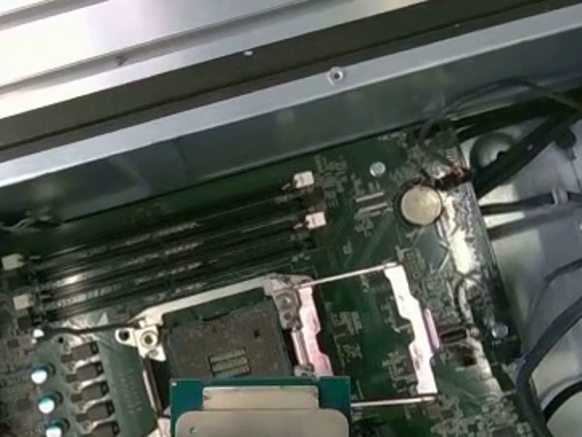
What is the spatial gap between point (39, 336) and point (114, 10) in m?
0.18

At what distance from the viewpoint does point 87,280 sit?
0.31 metres

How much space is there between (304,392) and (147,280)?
16.8 centimetres

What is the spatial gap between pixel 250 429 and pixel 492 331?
20.4cm

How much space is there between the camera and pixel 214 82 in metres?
0.18

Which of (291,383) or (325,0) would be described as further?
(325,0)

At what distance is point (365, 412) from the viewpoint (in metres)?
0.32

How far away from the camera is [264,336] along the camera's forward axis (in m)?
0.32

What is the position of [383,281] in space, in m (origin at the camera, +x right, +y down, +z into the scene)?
(0.046, 0.032, 0.327)

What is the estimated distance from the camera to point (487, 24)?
0.18 meters

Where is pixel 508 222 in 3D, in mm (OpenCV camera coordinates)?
(114, 2, 350)

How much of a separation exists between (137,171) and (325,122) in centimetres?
8.1

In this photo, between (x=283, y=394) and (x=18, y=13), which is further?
(x=18, y=13)

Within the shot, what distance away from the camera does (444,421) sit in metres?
0.32

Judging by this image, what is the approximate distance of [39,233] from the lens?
1.028ft

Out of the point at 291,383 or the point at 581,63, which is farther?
the point at 581,63

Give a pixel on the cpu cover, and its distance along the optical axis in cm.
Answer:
[367, 328], 32.4 cm

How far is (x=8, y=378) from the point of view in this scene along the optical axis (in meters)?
0.31
